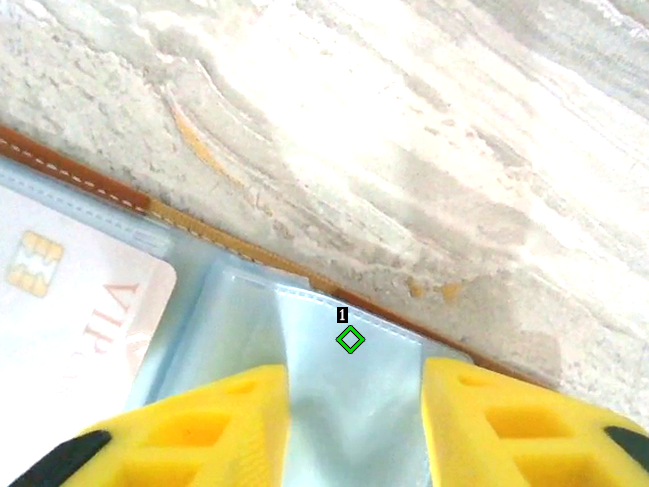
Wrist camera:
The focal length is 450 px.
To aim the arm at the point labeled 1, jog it 0.1 cm to the left and 1.0 cm up.
